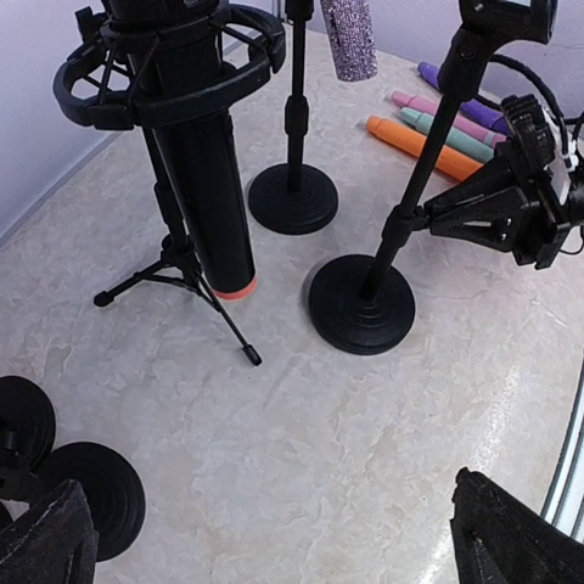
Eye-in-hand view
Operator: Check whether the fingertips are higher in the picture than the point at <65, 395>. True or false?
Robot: False.
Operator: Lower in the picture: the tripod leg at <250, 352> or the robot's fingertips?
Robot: In the picture, the robot's fingertips appear lower than the tripod leg at <250, 352>.
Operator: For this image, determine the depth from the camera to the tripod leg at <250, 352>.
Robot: It's roughly 16.1 inches from the lens.
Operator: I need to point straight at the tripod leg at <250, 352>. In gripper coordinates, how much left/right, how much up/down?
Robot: It's 0.6 inches to the left and 5.6 inches down in the gripper's frame.
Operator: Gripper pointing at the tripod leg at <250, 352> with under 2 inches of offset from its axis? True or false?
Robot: False.
